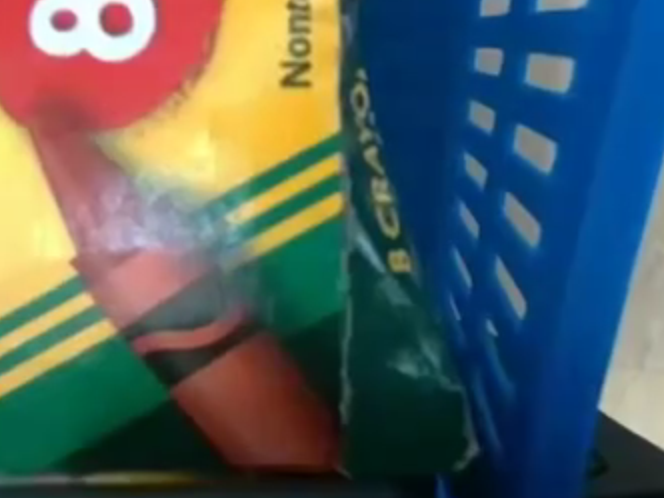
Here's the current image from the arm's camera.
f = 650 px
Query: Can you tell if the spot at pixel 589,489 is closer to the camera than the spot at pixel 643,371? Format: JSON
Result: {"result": true}
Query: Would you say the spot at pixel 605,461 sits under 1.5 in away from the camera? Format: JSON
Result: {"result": false}
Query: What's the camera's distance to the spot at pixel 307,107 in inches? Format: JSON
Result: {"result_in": 2.2}
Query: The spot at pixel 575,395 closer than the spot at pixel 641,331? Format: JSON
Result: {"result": true}
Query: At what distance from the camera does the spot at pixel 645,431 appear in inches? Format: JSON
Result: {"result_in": 4.4}
